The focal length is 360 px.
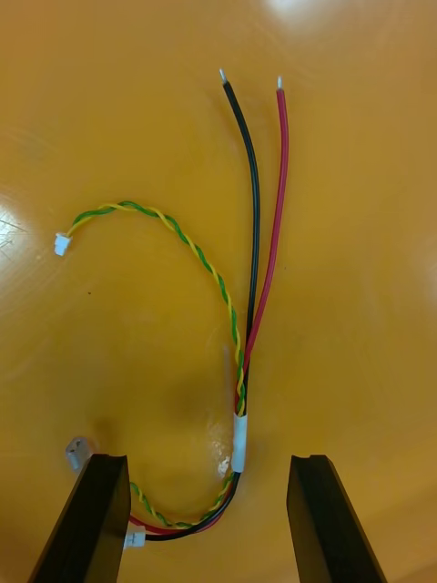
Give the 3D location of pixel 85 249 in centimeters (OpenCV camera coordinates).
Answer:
(-3.7, -1.3, 10.7)

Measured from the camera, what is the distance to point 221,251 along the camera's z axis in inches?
4.27

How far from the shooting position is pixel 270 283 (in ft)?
0.360

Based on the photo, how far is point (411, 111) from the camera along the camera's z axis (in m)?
0.098

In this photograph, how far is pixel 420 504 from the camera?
145 millimetres

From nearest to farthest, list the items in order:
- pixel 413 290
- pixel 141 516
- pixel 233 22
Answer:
pixel 233 22 < pixel 413 290 < pixel 141 516

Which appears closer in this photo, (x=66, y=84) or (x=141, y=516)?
(x=66, y=84)

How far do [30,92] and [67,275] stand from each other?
0.050 m

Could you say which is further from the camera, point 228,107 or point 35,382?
point 35,382

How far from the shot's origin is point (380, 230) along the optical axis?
10.8 cm

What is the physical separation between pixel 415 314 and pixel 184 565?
0.456 feet

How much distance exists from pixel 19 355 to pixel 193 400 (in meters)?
0.060

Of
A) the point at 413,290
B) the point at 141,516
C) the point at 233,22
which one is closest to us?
the point at 233,22

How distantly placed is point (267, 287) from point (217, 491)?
8.5cm

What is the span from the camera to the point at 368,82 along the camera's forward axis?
0.312ft

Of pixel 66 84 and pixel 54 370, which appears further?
pixel 54 370

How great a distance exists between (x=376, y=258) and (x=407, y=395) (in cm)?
5.4

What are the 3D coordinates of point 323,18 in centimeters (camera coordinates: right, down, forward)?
(2.9, -6.9, 9.0)

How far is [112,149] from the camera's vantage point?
0.098 meters

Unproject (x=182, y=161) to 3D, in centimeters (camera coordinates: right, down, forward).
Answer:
(-0.8, -3.6, 10.0)

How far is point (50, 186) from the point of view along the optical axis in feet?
0.331

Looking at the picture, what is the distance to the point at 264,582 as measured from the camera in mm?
157

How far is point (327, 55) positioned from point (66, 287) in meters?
0.098
